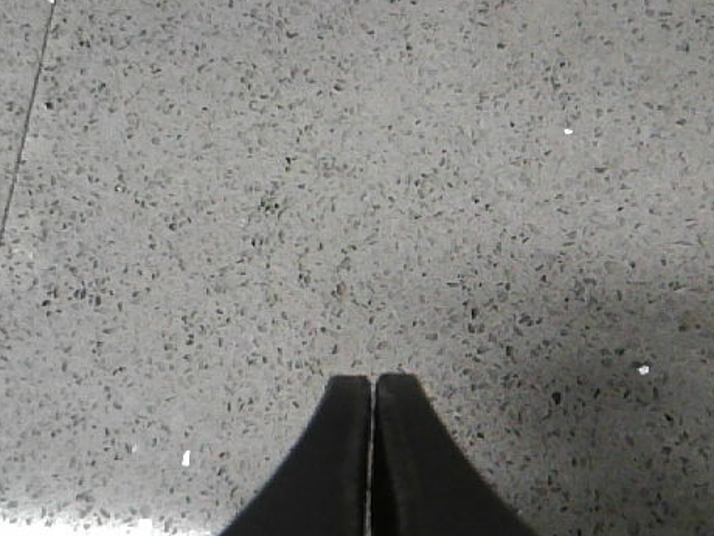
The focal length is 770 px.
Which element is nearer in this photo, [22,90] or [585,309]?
[585,309]

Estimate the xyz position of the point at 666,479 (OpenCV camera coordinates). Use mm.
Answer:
(85, 58, 214)

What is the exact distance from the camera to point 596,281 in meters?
0.229

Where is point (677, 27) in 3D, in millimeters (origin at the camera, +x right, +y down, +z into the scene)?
(104, -79, 248)

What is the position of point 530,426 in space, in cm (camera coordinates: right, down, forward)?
(4.9, 4.5, 22.0)

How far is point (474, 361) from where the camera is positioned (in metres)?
0.226

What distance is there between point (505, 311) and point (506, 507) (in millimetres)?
150

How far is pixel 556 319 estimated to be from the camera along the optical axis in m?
0.227

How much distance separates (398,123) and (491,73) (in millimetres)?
35

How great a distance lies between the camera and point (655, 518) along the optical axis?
0.212 m

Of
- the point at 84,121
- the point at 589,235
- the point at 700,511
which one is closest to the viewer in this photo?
the point at 700,511

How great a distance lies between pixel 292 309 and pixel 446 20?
0.109 metres

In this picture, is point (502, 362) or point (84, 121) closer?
point (502, 362)

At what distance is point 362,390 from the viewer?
0.109 metres

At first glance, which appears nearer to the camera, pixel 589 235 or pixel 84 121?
pixel 589 235

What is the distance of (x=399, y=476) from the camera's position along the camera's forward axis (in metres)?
0.088

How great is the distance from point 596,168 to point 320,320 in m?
0.098

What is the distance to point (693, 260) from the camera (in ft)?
0.749

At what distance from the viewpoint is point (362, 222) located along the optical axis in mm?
239

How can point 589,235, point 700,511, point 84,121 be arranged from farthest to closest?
1. point 84,121
2. point 589,235
3. point 700,511

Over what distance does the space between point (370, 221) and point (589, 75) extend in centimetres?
8.6

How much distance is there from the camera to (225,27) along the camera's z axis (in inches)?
10.23

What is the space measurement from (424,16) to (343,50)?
3.0 cm
